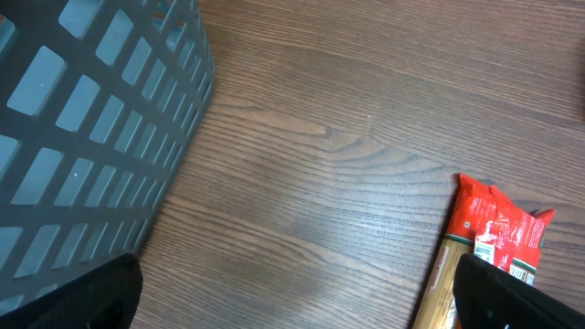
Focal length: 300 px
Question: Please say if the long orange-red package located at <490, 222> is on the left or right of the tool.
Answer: right

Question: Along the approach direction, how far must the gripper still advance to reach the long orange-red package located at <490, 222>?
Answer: 151mm

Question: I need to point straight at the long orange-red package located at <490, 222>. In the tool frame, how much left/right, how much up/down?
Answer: right by 182mm and down by 94mm

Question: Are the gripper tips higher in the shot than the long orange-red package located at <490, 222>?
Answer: no

